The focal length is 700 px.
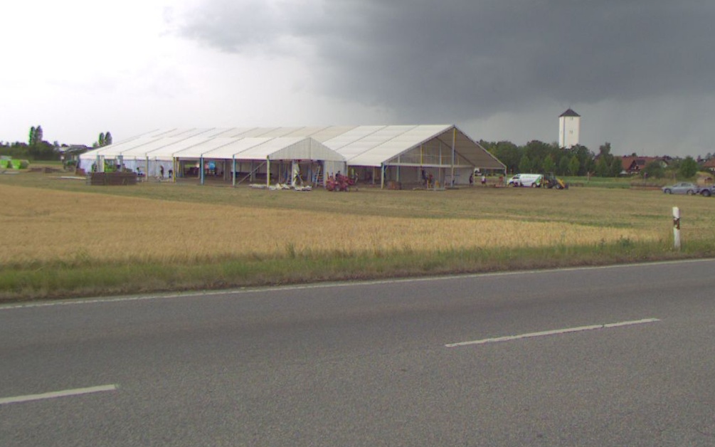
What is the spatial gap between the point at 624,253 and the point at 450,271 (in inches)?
187

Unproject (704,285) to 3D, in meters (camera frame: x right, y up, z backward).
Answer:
(5.05, -0.85, -10.30)

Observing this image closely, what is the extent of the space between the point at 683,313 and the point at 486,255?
15.8 feet

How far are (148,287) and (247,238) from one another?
622 cm

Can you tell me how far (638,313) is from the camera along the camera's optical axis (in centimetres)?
793

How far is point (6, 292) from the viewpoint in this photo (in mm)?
8497

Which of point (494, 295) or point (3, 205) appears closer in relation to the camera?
point (494, 295)

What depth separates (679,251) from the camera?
48.8 feet

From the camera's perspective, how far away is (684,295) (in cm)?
926

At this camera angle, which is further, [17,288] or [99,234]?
[99,234]

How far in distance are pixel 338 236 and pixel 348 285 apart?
22.6ft

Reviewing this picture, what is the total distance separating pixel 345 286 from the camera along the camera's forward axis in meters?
9.63

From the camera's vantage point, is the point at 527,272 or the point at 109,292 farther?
the point at 527,272

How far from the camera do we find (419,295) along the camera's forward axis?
908 centimetres

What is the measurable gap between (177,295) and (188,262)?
2127 mm

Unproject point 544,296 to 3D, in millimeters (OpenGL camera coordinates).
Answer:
(2387, -884, -9027)

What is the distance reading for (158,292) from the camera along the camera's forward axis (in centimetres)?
868

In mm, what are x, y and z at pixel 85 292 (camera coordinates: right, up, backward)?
(-3430, -832, -8847)

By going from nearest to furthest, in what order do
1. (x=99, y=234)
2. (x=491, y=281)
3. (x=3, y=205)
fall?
(x=491, y=281) → (x=99, y=234) → (x=3, y=205)

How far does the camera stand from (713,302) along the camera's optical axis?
344 inches

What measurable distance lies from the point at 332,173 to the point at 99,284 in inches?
2715

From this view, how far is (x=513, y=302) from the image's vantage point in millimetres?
8701

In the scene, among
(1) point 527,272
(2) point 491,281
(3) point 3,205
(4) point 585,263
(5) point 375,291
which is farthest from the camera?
(3) point 3,205
